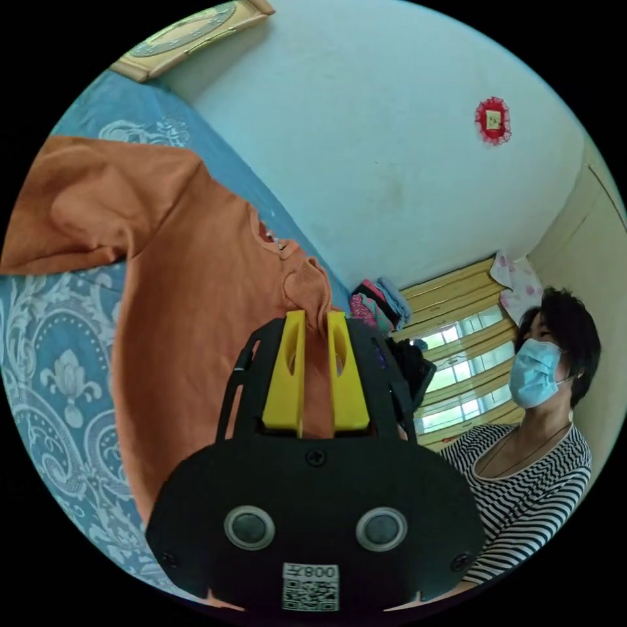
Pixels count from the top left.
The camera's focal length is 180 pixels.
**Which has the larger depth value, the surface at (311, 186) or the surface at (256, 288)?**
surface at (311, 186)

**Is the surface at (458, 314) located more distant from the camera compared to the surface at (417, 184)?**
yep

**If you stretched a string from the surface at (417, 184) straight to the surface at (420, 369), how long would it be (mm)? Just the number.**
1061

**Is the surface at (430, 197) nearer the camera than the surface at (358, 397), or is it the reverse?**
surface at (358, 397)

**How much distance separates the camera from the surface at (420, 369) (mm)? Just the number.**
1014

